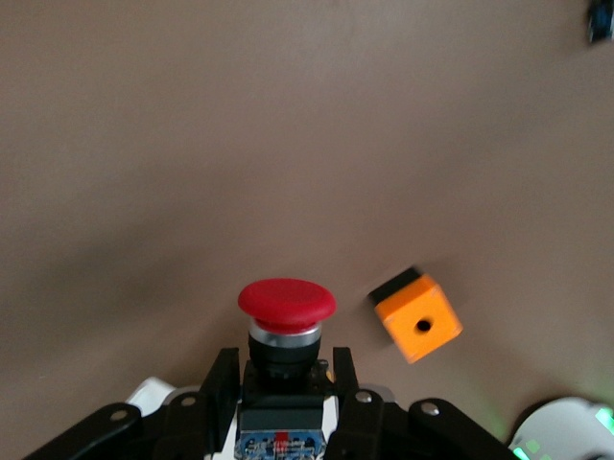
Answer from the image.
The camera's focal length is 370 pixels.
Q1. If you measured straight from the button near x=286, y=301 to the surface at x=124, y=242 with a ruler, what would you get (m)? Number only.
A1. 0.341

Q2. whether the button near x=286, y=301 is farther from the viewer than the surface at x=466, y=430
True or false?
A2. True

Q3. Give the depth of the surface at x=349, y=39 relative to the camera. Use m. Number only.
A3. 0.381

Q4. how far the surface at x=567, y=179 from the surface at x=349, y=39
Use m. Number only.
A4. 0.330

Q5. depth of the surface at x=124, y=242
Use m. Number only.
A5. 0.415

